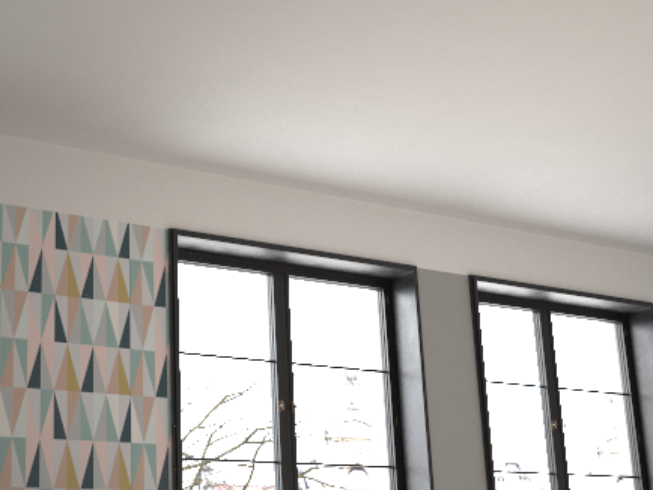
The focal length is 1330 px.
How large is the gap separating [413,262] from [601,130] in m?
1.69

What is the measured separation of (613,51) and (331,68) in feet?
4.31

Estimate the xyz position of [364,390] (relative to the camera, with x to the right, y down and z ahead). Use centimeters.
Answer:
(137, 527, 4885)

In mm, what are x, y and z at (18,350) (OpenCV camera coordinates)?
(-1544, 532, 6634)

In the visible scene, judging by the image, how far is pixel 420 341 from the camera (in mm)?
8317

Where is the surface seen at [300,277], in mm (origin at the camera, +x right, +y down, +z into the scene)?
(-163, 196, 8144)

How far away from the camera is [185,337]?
44.5 metres

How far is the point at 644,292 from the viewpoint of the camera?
389 inches

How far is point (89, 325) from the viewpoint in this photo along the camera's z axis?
692cm

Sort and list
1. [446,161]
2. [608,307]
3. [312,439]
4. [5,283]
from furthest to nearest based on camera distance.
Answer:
[312,439]
[608,307]
[446,161]
[5,283]

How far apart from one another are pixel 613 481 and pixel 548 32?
52263 mm

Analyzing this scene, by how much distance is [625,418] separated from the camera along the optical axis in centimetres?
993

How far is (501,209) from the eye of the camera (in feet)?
28.5

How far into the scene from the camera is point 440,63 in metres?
6.29

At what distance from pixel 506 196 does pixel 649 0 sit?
9.05ft

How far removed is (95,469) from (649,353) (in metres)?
4.65

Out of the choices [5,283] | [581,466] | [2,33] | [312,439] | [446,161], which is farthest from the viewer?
[581,466]

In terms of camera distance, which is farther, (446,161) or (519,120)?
(446,161)

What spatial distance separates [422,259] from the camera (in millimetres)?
8548

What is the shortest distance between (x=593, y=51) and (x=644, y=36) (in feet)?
0.82

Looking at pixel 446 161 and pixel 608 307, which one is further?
pixel 608 307

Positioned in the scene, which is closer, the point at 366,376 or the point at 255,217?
the point at 255,217

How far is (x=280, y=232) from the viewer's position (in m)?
7.88
